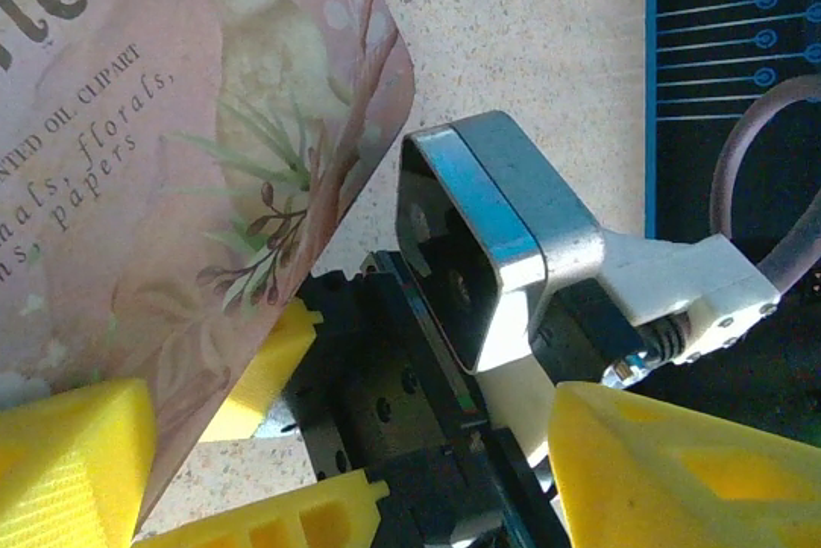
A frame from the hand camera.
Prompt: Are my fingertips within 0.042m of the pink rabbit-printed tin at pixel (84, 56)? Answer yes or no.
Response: No

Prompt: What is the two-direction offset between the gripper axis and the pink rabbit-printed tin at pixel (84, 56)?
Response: 0.041m to the left; 0.050m up

